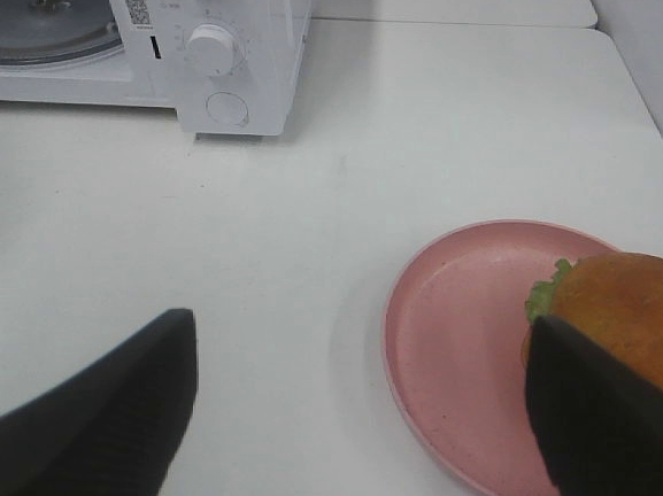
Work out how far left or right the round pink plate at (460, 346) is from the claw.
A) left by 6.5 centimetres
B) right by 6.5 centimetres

B) right by 6.5 centimetres

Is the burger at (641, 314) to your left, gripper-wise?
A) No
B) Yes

A) No

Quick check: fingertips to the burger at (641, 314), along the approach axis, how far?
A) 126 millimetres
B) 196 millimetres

A) 126 millimetres

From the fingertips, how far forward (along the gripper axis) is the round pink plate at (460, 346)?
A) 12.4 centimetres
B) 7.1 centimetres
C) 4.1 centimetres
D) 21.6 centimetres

D) 21.6 centimetres

